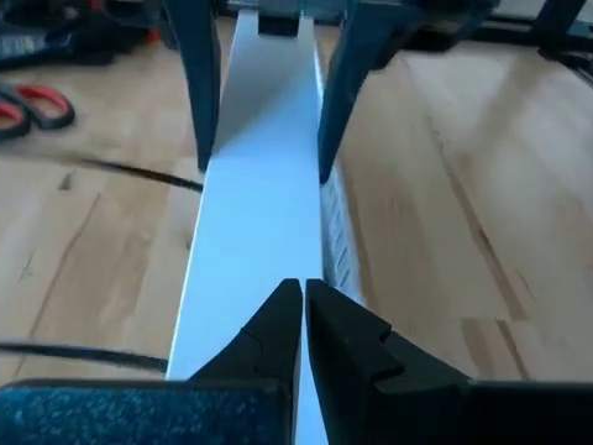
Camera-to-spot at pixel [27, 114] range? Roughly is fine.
0.30 m
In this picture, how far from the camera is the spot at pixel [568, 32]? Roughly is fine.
0.57 m
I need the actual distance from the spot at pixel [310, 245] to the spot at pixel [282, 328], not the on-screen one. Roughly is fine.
0.08 m
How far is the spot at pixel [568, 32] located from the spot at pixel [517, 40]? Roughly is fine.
0.06 m
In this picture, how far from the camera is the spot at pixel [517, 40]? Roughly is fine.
0.58 m
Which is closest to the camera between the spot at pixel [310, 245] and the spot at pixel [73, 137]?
The spot at pixel [310, 245]
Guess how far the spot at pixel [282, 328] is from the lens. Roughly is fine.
0.07 m
